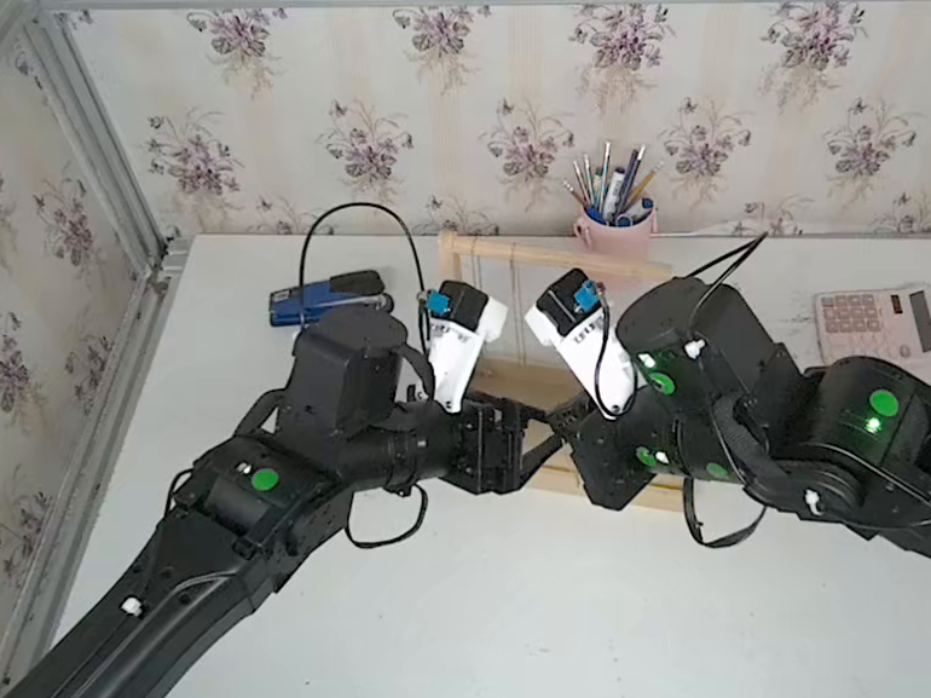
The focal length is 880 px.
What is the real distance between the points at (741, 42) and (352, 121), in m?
0.49
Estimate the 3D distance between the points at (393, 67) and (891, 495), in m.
0.83
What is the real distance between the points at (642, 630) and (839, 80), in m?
0.70
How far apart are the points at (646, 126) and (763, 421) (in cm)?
74.3
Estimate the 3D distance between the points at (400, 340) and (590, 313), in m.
0.12
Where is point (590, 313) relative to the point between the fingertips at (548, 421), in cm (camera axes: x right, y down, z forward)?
2.7, -7.9, -10.9
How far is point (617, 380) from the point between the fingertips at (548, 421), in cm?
14.2
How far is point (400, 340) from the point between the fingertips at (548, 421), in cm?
14.9
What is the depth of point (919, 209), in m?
1.25
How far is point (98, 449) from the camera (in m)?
1.05
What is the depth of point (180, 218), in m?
1.23
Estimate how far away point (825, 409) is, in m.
0.45
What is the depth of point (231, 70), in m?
1.06
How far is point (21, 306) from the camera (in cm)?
97.4
